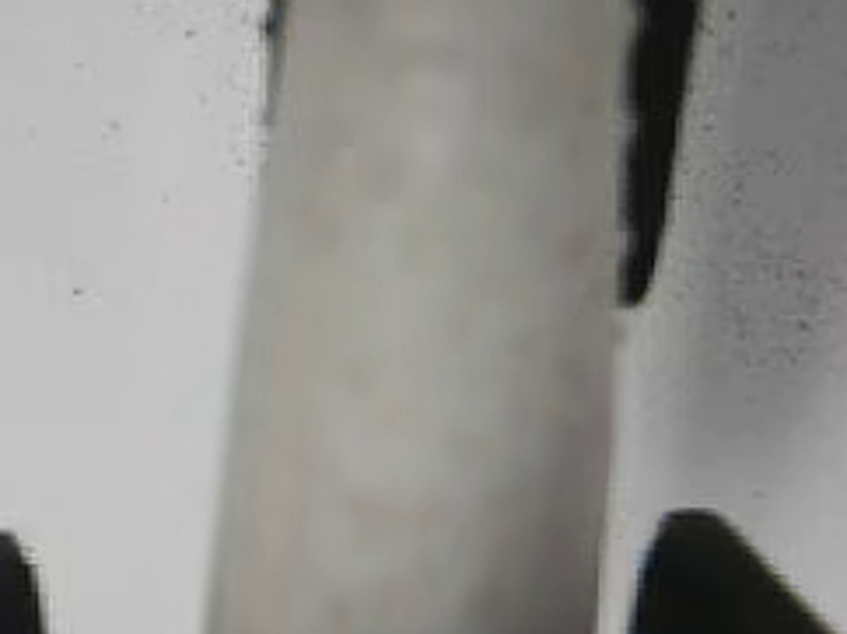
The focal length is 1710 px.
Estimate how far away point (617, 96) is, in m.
0.064
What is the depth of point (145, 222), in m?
0.223
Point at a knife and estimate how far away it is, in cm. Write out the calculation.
Position in the image: (404, 338)
Edge pixels: (244, 353), (609, 392)
Size in the image = sqrt((609 - 244)^2 + (392 - 353)^2) = 367 px
True size: about 1.5 cm
Distance from the camera = focal length * true size / size in the image = 1710 * 1.5 / 367 = 7.0 cm
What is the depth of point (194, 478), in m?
0.244
